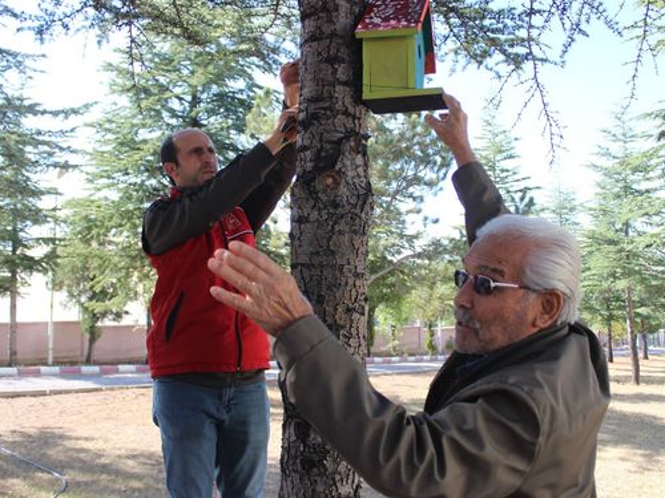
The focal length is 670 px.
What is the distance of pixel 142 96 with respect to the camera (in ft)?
54.9

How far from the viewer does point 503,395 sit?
1.38 metres

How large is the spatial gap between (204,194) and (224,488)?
4.05ft

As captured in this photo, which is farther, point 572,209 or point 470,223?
point 572,209

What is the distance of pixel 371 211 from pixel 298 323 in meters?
1.19

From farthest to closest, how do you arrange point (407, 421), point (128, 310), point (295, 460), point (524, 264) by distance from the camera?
1. point (128, 310)
2. point (295, 460)
3. point (524, 264)
4. point (407, 421)

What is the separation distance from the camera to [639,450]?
1147cm

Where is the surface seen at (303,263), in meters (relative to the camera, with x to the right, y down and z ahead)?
(-0.10, 0.05, 2.38)

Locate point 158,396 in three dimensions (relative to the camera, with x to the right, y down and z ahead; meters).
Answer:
(-0.70, 0.59, 2.71)

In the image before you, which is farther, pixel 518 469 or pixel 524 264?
pixel 524 264

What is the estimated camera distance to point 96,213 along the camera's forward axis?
17379mm

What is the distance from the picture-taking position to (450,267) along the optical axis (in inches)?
769

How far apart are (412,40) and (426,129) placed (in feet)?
49.0

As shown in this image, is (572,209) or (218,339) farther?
(572,209)

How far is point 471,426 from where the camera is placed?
4.33ft

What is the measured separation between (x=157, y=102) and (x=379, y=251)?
7.23 meters

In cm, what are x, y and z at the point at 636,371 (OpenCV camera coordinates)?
(1147, 462, 2497)

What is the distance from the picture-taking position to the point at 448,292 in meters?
28.5

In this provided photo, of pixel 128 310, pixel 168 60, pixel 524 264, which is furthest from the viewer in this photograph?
pixel 128 310

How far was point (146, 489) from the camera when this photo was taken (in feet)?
24.2

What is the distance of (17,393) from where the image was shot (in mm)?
15702

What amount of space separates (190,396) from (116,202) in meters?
15.3

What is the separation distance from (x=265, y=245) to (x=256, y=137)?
2910 millimetres
